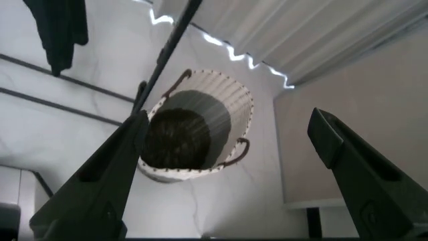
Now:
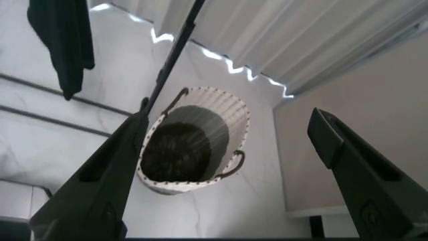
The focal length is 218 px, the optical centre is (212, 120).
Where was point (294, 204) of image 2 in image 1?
[292, 196]
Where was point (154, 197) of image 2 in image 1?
[151, 186]
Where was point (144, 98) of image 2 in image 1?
[142, 82]
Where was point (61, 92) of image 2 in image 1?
[50, 70]
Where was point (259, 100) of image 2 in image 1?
[259, 89]
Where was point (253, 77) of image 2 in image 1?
[254, 66]
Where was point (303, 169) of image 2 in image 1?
[302, 161]
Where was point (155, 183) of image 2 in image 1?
[155, 169]
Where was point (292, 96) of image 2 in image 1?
[293, 87]
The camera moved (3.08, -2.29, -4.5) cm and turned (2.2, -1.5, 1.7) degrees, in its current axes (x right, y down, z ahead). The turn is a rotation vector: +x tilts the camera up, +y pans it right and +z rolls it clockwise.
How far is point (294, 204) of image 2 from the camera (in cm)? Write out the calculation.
Match in image 1: (292, 196)
Lens distortion: small
With the camera's turn undone = (292, 196) rotated by (-2.2, 1.5, -1.7) degrees = (302, 204)
Parallax in x = 302 − 294 = 8 px, too small to triangulate
Depth by eye ≈ 135.2 cm
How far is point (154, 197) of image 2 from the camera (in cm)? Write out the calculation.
Match in image 1: (151, 186)
Lens distortion: small
With the camera's turn undone = (151, 186) rotated by (-2.2, 1.5, -1.7) degrees = (158, 196)
Parallax in x = 158 − 154 = 4 px, too small to triangulate
Depth by eye ≈ 103.8 cm
